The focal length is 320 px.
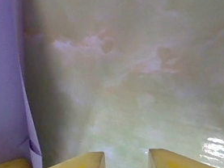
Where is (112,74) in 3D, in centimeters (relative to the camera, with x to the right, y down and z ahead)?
(0.0, -0.4, 13.0)

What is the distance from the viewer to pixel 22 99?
18.0cm

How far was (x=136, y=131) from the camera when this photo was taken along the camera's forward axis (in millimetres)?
130

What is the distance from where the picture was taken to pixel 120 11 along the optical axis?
11.8cm

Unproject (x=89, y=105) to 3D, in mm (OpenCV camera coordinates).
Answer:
(-10, 9, 147)

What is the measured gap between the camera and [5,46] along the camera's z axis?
0.166m

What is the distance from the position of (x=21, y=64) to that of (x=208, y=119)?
0.110m

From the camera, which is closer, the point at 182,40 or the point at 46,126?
the point at 182,40

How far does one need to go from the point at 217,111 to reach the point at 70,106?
0.078 m

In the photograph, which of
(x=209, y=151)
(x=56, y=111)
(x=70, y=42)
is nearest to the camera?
(x=209, y=151)

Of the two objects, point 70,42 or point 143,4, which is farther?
point 70,42

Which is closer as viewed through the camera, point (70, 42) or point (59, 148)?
point (70, 42)

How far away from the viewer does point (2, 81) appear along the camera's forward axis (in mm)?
173

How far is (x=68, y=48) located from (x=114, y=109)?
36mm

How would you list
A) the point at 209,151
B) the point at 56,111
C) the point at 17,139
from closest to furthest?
the point at 209,151
the point at 56,111
the point at 17,139

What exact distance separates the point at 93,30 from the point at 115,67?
0.72 inches

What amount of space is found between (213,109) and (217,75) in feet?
0.038

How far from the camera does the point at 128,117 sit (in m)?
0.131

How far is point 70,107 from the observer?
15.9cm

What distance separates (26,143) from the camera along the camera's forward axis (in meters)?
0.191

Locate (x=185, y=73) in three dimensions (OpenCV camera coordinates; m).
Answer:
(0.025, -0.003, 0.105)

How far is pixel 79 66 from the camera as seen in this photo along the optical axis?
0.474 ft
